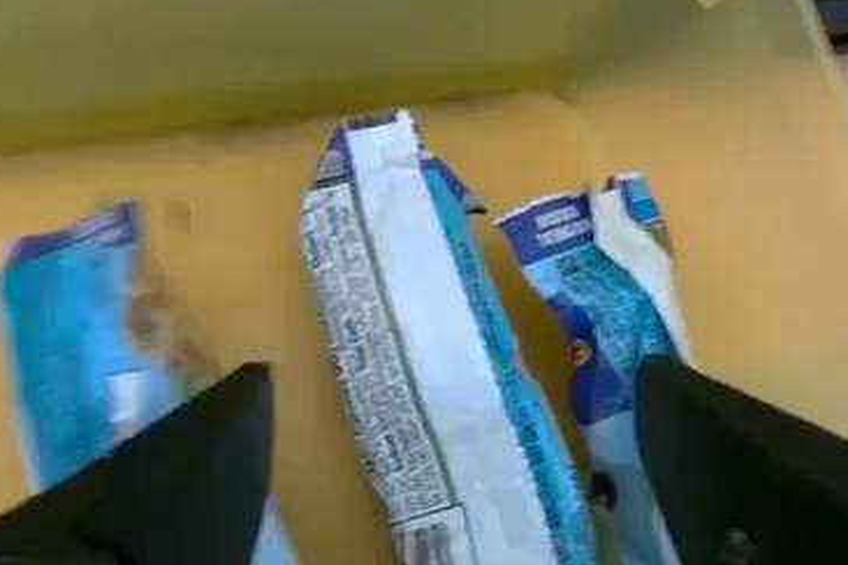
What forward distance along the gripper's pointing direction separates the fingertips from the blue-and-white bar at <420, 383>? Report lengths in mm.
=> about 26 mm
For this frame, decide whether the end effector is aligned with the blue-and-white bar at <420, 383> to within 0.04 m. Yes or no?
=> yes
